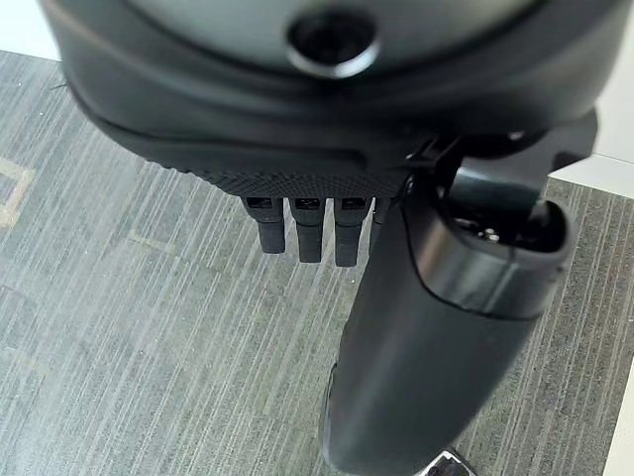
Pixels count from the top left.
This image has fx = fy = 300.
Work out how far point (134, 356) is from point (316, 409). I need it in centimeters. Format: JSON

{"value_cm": 39.3}

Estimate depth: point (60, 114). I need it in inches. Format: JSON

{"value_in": 30.2}

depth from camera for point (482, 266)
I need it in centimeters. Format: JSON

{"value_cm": 5.1}

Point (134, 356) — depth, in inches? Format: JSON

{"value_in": 24.6}

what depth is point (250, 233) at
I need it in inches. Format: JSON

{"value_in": 25.1}

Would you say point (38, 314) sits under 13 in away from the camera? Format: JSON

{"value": false}

